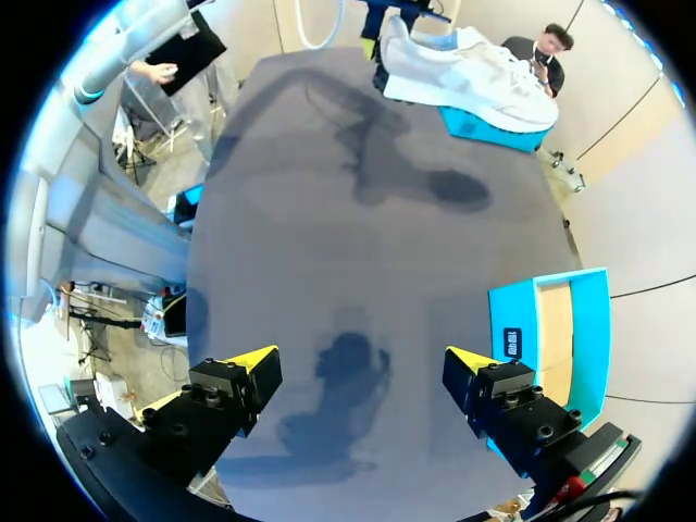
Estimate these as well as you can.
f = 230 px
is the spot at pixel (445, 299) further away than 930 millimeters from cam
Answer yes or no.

no

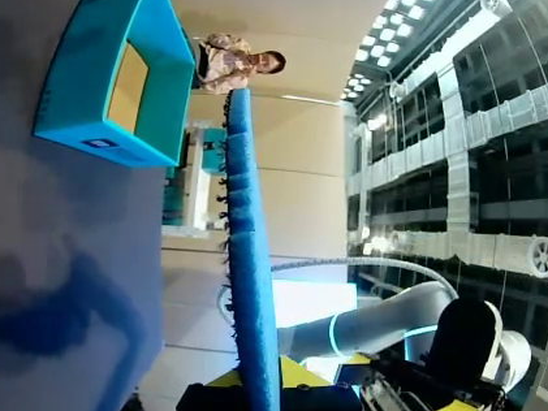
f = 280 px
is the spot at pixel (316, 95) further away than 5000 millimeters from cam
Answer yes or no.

no

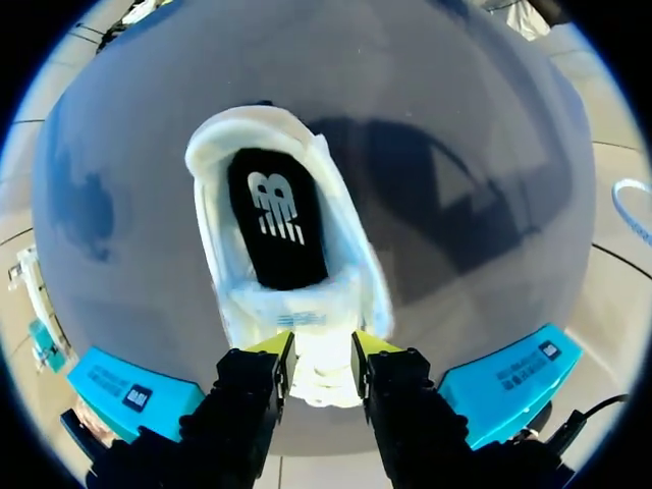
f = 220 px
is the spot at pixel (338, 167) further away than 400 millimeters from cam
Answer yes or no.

no

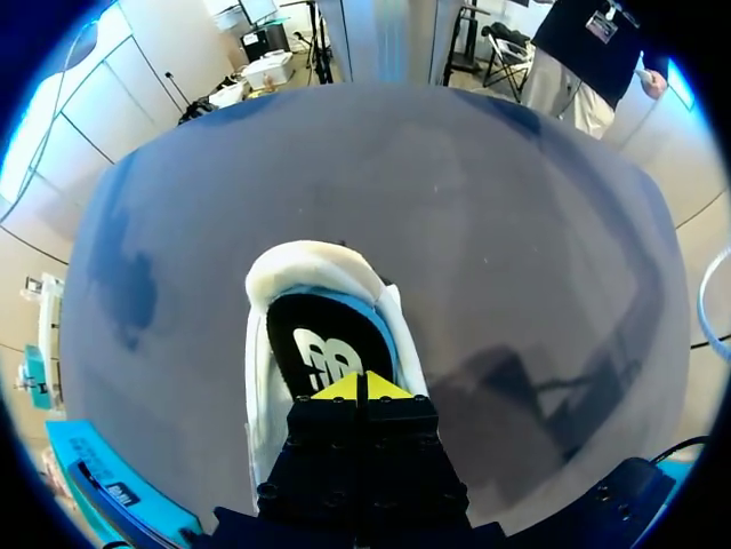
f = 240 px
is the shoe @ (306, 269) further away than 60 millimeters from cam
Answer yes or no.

yes

